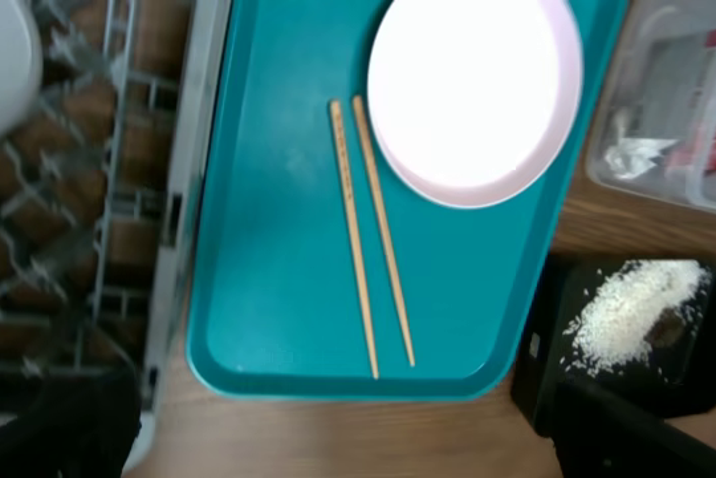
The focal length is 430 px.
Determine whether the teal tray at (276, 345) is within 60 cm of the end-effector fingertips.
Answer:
Yep
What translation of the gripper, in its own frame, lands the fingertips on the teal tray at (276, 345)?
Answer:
Measured from the fingertips in the tool frame, the teal tray at (276, 345) lies 5.8 cm left, 16.2 cm down and 20.9 cm forward.
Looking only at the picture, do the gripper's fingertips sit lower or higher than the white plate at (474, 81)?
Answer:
The gripper's fingertips are lower in the picture.
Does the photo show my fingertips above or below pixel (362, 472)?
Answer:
In the photo, the fingertips are above pixel (362, 472).
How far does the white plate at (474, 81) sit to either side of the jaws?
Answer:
Lining my fingers up with the white plate at (474, 81) takes a sideways move of 10.0 cm right.
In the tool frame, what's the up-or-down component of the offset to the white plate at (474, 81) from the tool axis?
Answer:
In the tool frame, the up-or-down offset from the tool line to the white plate at (474, 81) is 3.6 cm up.
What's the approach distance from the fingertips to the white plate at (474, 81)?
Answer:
The forward offset of the white plate at (474, 81) from the gripper's fingertips along the gripper's pointing direction is 28.7 cm.
